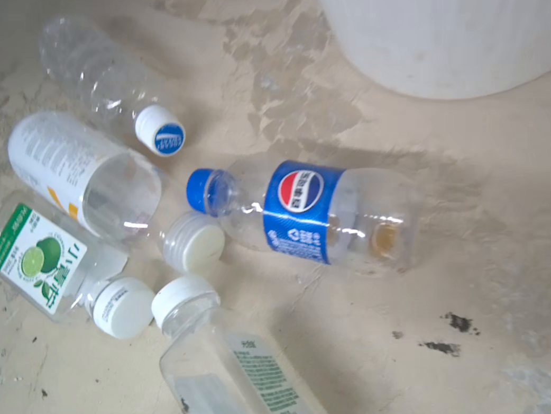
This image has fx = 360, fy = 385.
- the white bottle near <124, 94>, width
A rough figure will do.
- 5 cm.
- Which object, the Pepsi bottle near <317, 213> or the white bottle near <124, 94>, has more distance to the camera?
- The white bottle.
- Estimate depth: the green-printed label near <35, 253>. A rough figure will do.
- 28 cm.
